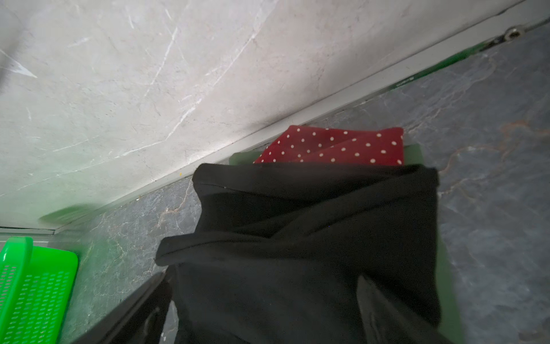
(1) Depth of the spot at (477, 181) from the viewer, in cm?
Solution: That's 14.3 centimeters.
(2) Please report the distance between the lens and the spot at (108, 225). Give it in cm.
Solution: Its depth is about 42.7 centimeters.
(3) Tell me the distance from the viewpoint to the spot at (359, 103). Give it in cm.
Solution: About 21.1 centimeters from the camera.
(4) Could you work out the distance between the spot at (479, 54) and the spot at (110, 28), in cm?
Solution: They're about 30.5 centimeters apart.
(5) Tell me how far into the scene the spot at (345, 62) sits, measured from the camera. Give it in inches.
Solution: That's 8.0 inches.
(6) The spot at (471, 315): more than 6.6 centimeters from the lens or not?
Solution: yes
